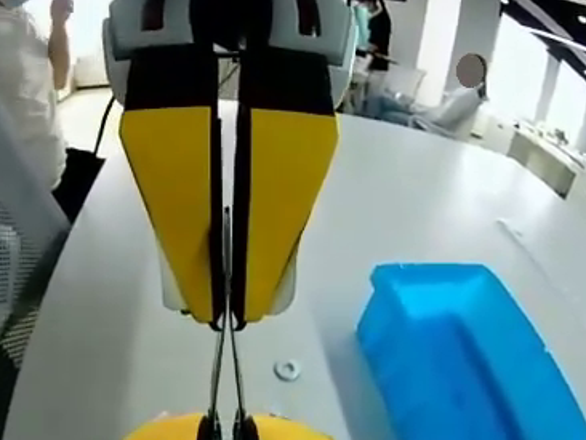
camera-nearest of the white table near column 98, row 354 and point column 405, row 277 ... The white table near column 98, row 354.
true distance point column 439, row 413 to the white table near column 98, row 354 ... 194 mm.
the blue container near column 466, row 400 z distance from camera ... 191 mm.
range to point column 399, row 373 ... 174 mm.
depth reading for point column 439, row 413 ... 137 mm.
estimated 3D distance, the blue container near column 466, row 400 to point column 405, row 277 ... 100 mm.
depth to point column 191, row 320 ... 207 mm.
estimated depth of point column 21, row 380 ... 133 mm.
